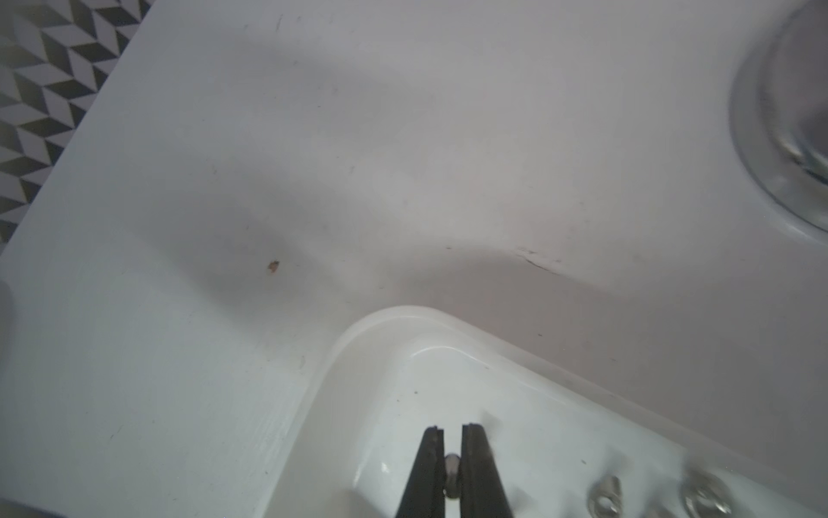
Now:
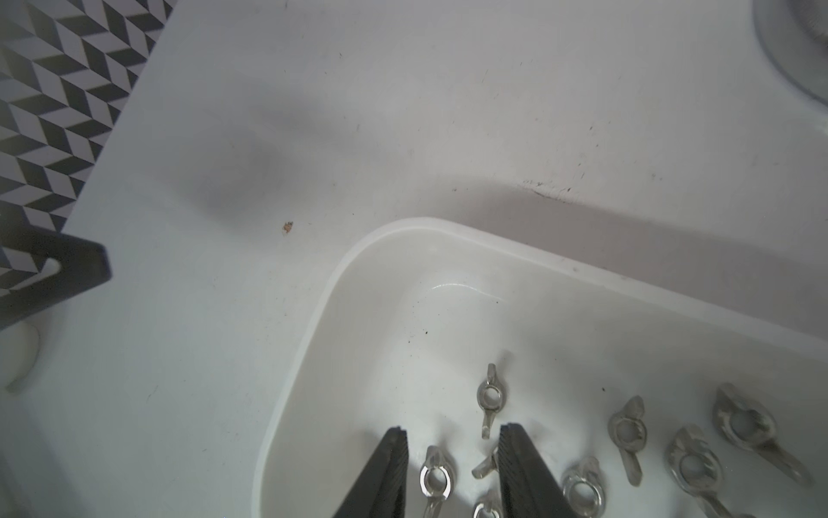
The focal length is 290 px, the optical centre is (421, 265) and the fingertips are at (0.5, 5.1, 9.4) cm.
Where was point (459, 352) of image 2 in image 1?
[446, 411]
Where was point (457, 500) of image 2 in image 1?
out of view
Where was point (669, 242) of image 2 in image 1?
[646, 323]
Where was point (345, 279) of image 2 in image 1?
[339, 361]
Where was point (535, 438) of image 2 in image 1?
[518, 505]
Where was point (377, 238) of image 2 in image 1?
[371, 325]
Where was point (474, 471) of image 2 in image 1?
out of view
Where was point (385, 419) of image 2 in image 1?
[371, 478]
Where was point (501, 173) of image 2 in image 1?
[494, 238]
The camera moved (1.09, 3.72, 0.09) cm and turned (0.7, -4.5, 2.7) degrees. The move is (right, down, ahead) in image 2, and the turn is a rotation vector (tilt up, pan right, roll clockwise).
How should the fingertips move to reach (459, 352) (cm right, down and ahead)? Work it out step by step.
Same point in image 1: (446, 411)
Lens distortion: small
Corrected for the turn = (446, 411) rotated by (-0.7, 4.5, -2.7) degrees = (476, 415)
Shift in y = 415 − 352 = 63 px
Pixels from centre = 415 − 265 = 150 px
Depth = (focal length × move down − pixels from centre × move ahead) / shift = (290 × 3.72 − 150 × 0.09) / 63 = (1078.8 − 13.5) / 63 = 1065.3 / 63 = 16.9 cm
Right of the camera ≈ 2.2 cm
Down from the camera ≈ 4.7 cm
Offset = (right, down, depth) − fingertips = (2.2, 4.7, 16.9) − (0.5, 5.1, 9.4) = (1.7, -0.4, 7.5) cm
Between the fingers? no
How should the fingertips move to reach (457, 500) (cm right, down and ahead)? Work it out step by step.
Same point in image 1: out of view, so can't triangulate
Depth by eye ≈ 14.9 cm
Right of the camera ≈ 1.8 cm
Down from the camera ≈ 11.3 cm
Offset = (right, down, depth) − fingertips = (1.8, 11.3, 14.9) − (0.5, 5.1, 9.4) = (1.3, 6.2, 5.5) cm
Between the fingers? no
